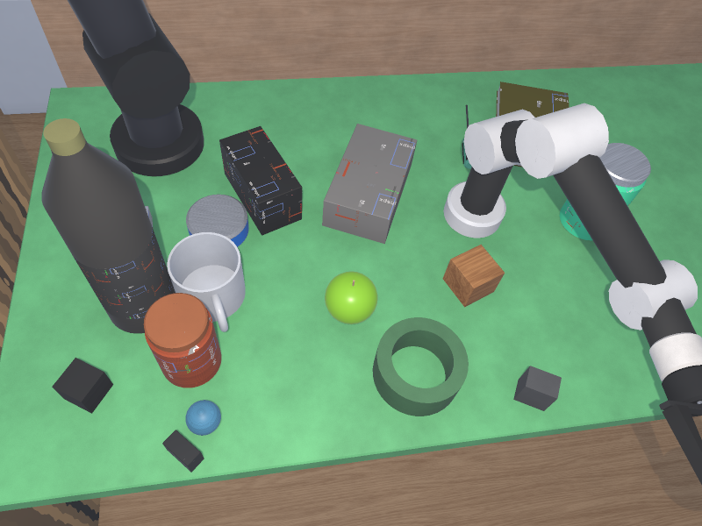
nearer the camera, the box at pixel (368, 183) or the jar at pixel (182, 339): the jar
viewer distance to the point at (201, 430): 645mm
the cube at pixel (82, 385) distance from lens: 651mm
